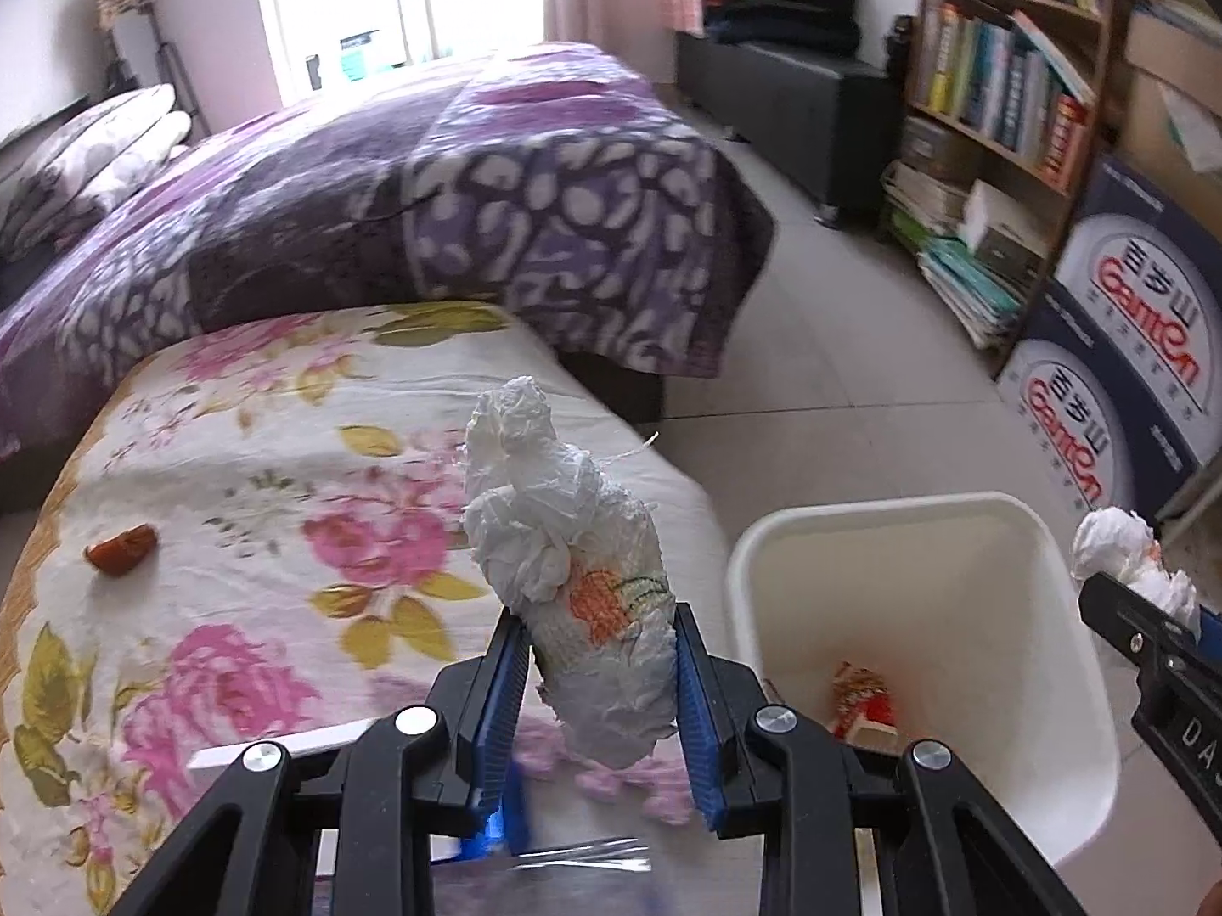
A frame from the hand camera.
The real-world length of the long white tissue wad at (562, 542) comes to approximately 83 mm.
Measured across, the long white tissue wad at (562, 542) comes to 35 mm.
Of the long white tissue wad at (562, 542) and the floral cloth at (307, 589), the more distant from the viewpoint is the floral cloth.
The estimated depth of the purple quilt at (538, 182) from the camera is 387 mm.
